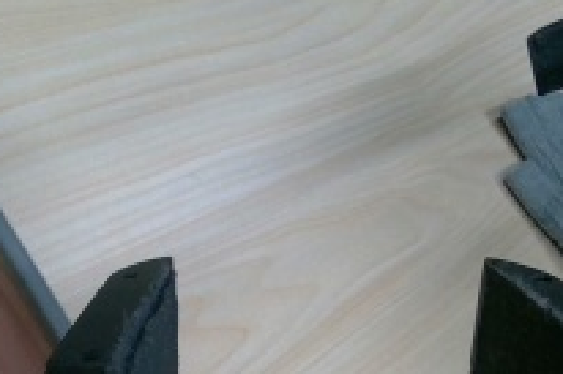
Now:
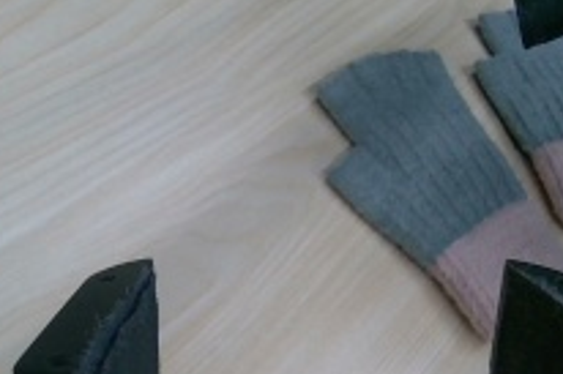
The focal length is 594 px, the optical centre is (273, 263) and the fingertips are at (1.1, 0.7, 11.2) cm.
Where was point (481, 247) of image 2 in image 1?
out of view
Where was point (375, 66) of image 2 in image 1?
[547, 101]
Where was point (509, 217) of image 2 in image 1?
out of view
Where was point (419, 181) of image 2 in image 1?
out of view
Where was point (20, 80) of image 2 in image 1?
[295, 64]
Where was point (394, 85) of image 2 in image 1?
[560, 119]
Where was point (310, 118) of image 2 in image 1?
[493, 132]
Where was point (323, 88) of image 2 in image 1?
[506, 110]
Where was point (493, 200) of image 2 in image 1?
out of view
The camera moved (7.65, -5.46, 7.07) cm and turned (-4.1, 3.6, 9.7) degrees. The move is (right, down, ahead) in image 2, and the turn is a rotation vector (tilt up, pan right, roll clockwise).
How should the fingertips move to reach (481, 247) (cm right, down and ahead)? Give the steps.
In image 1: out of view, so can't triangulate
Estimated depth ≈ 27.8 cm
Right of the camera = (x − centre x) × depth ÷ focal length = (481 − 273) × 27.8 ÷ 594 = 9.7 cm
Down from the camera = (y − centre y) × depth ÷ focal length = (247 − 263) × 27.8 ÷ 594 = -0.7 cm
Offset = (right, down, depth) − fingertips = (9.7, -0.7, 27.8) − (1.1, 0.7, 11.2) = (8.6, -1.4, 16.6) cm
Is that point where the fingertips would close? no
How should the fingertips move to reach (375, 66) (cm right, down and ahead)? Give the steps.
In image 1: (547, 101)
Lens distortion: small
Without the rotation = (547, 101) rotated by (4.1, -3.6, -9.7) degrees = (475, 18)
Shift in x = 475 − 375 = 100 px
Pixels from centre = 475 − 273 = 202 px
Depth = (focal length × move right − pixels from centre × move ahead) ÷ shift = (594 × 7.65 − 202 × 7.07) ÷ 100 = (4544.1 − 1428.14) ÷ 100 = 3115.96 ÷ 100 = 31.2 cm
Right of the camera = (x − centre x) × depth ÷ focal length = (375 − 273) × 31.2 ÷ 594 = 5.4 cm
Down from the camera = (y − centre y) × depth ÷ focal length = (66 − 263) × 31.2 ÷ 594 = -10.3 cm
Offset = (right, down, depth) − fingertips = (5.4, -10.3, 31.2) − (1.1, 0.7, 11.2) = (4.3, -11.0, 20.0) cm
Is that point where the fingertips would close? no
